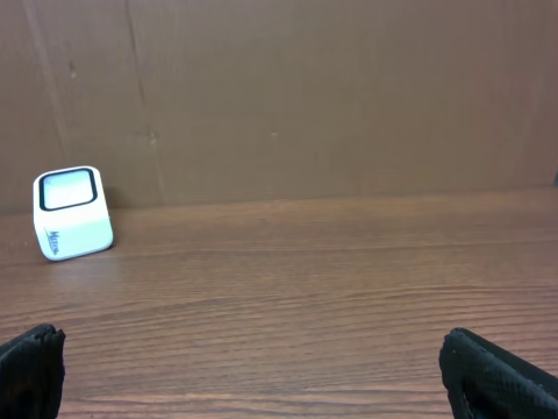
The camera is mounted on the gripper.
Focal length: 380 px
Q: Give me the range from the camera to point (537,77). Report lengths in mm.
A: Somewhere near 578 millimetres.
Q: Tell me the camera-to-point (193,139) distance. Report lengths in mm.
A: The depth is 596 millimetres.
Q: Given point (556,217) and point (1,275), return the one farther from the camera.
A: It's point (556,217).
